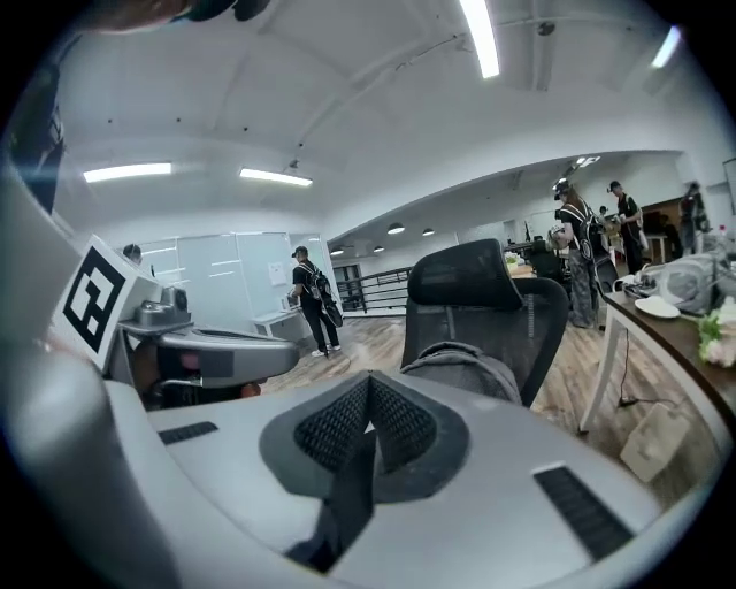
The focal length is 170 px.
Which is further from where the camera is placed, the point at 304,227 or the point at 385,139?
the point at 304,227

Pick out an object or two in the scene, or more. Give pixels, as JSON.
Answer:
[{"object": "backpack", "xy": [460, 361]}]

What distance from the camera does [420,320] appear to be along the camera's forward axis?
2.084 ft

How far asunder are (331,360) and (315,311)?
30.12 inches

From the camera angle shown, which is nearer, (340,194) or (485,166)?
(485,166)

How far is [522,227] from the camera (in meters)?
4.88

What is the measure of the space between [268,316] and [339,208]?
9.693ft

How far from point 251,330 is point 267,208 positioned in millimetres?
2593

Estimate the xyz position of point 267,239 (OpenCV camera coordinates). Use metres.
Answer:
(-2.239, -1.040, 3.287)

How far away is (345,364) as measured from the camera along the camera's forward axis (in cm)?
216.1

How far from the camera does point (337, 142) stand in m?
2.80

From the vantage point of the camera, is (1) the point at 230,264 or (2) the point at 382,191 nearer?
(1) the point at 230,264

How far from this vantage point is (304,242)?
4.01 metres

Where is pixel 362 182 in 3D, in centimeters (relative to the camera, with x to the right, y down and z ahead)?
(-22.2, -233.3, 345.8)

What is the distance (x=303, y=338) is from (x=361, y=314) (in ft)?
5.25

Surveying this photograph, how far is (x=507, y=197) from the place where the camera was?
461.4 centimetres

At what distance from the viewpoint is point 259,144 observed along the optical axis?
219.9 centimetres

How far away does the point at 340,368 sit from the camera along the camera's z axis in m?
2.05
